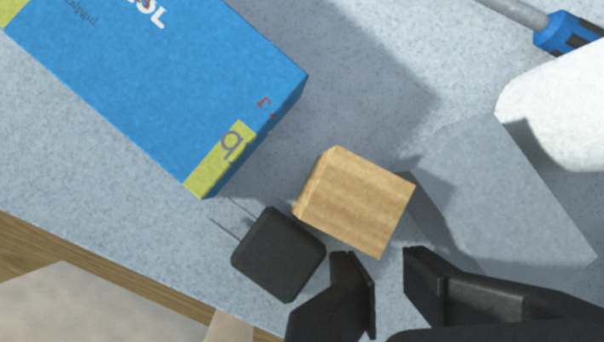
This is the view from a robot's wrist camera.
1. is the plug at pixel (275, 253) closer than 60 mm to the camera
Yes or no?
No
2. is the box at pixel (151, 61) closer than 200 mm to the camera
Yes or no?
Yes
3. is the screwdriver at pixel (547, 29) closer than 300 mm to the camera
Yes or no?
Yes
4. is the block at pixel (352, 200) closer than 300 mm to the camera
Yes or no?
Yes
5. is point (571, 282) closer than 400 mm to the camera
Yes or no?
Yes
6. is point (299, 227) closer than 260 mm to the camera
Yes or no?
Yes
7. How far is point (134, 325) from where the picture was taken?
711 mm
